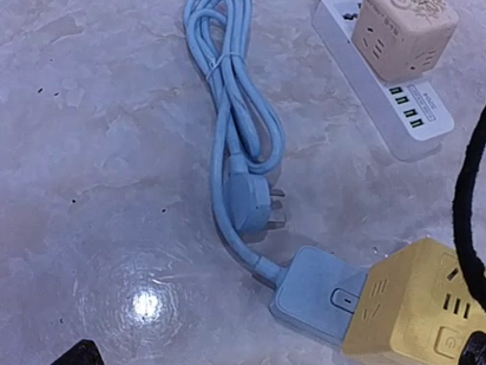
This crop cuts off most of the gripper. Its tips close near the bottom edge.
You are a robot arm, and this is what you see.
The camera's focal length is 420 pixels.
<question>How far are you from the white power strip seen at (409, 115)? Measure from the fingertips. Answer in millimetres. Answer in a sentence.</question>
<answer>I estimate 246 mm.</answer>
